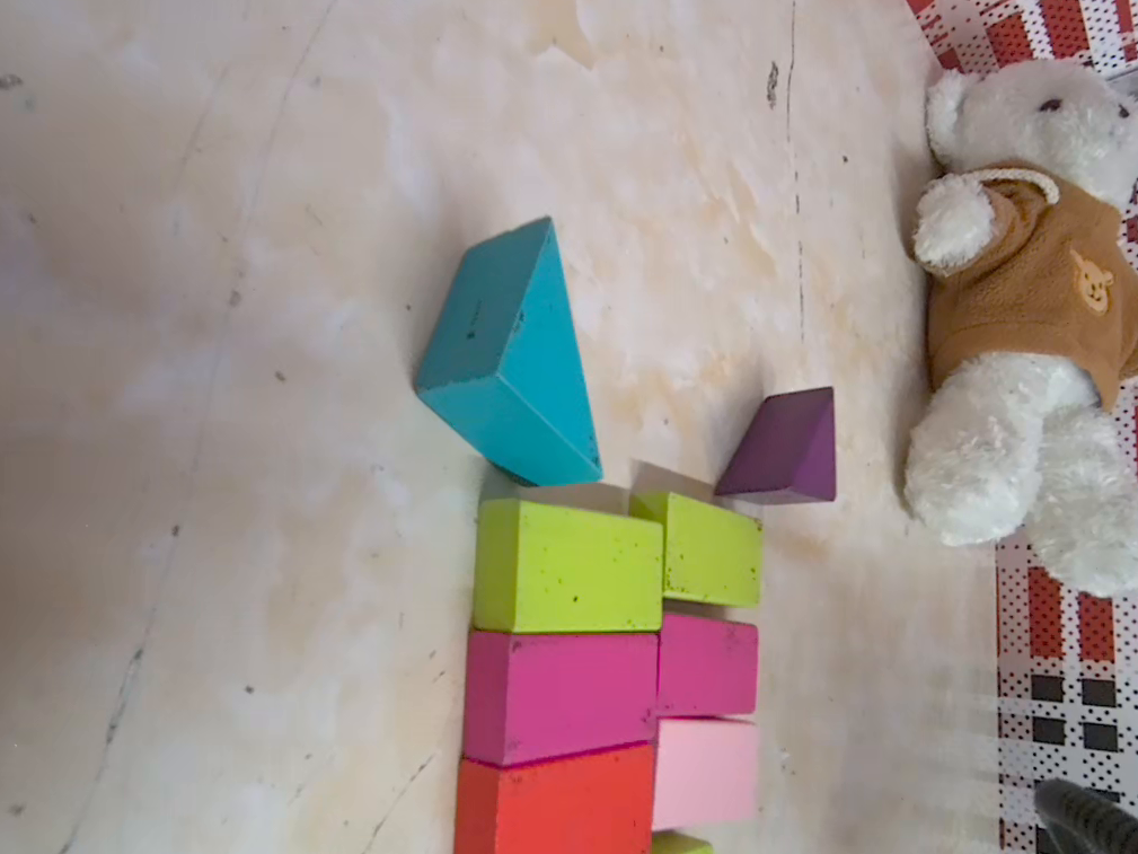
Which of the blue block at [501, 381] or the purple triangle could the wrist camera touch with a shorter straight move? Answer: the blue block
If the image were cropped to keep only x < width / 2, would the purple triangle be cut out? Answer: yes
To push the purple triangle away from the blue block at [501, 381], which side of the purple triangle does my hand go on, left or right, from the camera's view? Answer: left
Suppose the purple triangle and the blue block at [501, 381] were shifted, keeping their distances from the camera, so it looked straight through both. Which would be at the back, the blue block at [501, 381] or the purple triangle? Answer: the purple triangle
